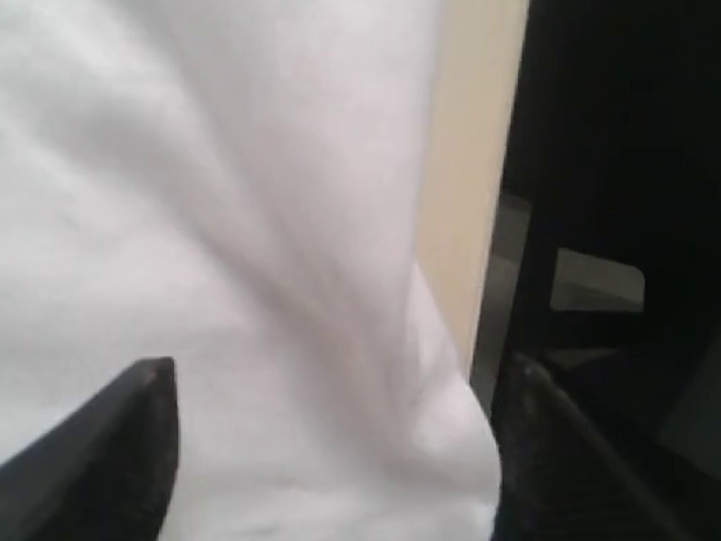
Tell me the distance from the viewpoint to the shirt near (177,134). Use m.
Somewhere near 0.124 m.
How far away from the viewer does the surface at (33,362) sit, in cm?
Maybe 13.4 cm.
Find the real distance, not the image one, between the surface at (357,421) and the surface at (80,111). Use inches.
3.6 in
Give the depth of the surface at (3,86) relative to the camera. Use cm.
About 11.3 cm.
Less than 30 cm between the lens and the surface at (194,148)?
Yes
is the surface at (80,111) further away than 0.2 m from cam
No
